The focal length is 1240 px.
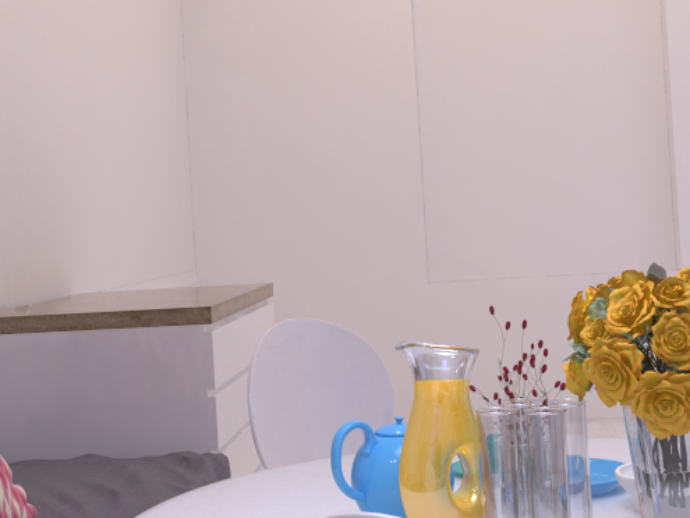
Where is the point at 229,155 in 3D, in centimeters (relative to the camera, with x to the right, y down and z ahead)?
(-58, -52, 618)

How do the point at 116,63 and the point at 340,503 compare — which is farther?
the point at 116,63

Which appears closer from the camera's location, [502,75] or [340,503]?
[340,503]

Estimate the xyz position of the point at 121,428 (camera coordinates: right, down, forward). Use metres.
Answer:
(-0.57, 0.43, 3.19)

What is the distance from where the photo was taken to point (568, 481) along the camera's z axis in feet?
4.69

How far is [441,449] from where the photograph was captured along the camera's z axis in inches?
57.5

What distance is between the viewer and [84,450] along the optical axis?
3.21 meters

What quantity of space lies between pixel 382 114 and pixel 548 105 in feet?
2.74

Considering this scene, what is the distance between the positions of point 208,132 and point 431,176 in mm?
1142

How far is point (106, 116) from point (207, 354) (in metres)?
1.88

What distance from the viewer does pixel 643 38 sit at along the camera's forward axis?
6.10 metres

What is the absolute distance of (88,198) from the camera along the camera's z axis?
4493 millimetres

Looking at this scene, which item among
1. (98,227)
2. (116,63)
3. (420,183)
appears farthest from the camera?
(420,183)

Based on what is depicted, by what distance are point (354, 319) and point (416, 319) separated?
304mm

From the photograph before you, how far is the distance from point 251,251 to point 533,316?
1429 millimetres

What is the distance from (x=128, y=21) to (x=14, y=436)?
2.43 m

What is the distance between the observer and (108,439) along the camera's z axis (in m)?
3.20

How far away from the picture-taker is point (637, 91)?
6109 millimetres

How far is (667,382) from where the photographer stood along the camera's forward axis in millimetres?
1322

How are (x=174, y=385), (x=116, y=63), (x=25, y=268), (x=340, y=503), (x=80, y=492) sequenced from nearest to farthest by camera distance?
(x=340, y=503) → (x=80, y=492) → (x=174, y=385) → (x=25, y=268) → (x=116, y=63)

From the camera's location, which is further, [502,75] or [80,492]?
[502,75]

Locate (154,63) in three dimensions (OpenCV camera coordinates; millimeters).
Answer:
(-864, -886, 5559)

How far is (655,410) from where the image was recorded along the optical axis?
1.34 metres
